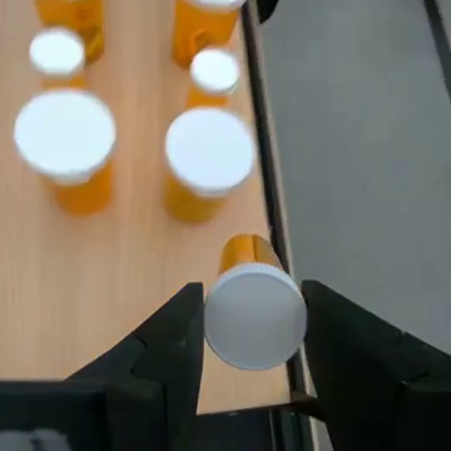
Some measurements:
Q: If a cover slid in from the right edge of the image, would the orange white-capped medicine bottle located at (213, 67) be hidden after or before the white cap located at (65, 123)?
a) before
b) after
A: a
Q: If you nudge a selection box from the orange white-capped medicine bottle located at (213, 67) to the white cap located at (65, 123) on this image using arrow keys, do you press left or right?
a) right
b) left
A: b
